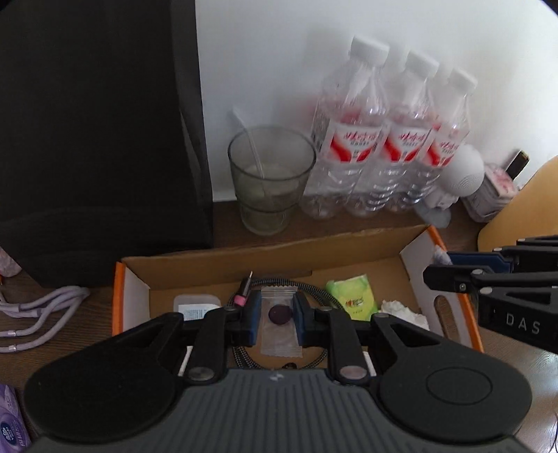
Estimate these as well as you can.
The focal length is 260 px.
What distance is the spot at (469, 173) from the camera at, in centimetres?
27.6 centimetres
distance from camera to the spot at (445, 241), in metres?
0.349 metres
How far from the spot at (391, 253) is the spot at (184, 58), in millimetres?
303 millimetres
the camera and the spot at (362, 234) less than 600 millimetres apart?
Yes
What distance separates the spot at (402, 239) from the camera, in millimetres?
282 millimetres
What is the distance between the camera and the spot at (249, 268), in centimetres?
25.7 centimetres
